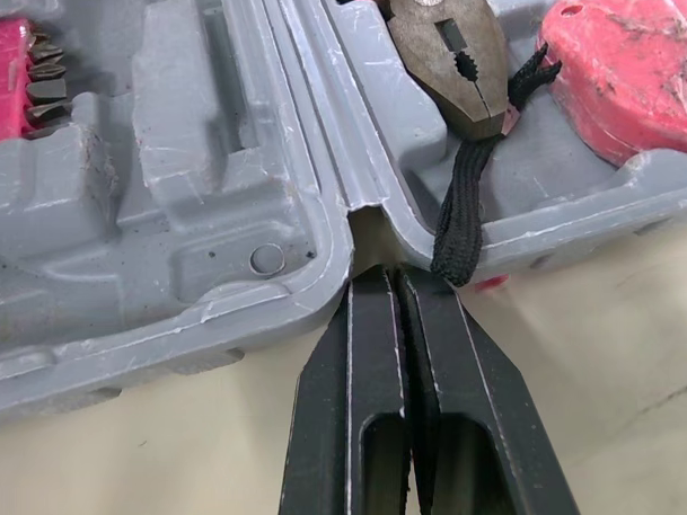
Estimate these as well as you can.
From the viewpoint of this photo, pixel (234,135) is 112 mm away.
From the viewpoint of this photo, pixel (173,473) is 100 mm away.
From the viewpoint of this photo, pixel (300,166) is 94 mm away.
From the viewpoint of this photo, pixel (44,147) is 104 mm away.
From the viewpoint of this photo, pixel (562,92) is 114 mm away.
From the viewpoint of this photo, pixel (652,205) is 85 mm away.
